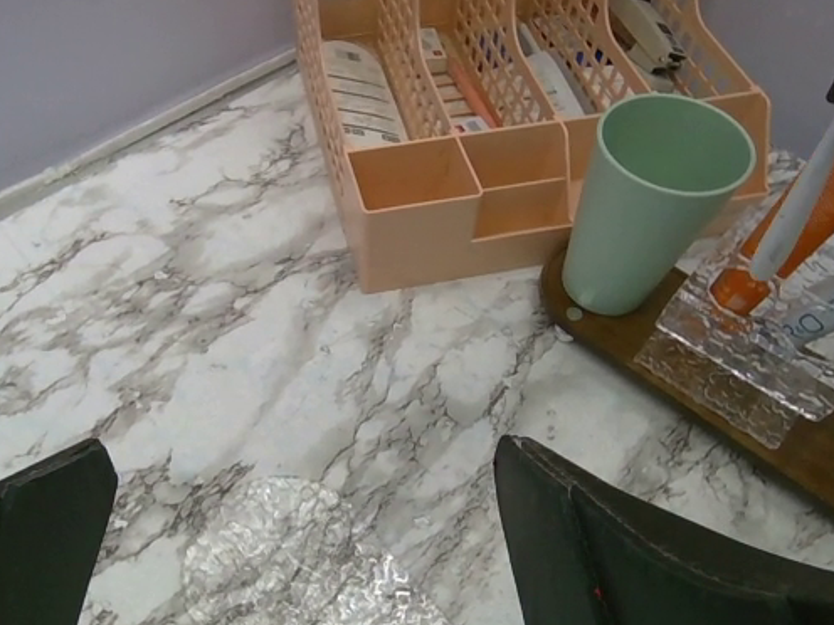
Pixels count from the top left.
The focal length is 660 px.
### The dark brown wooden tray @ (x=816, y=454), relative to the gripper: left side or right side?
Right

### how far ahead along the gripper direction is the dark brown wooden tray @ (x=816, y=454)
136 millimetres

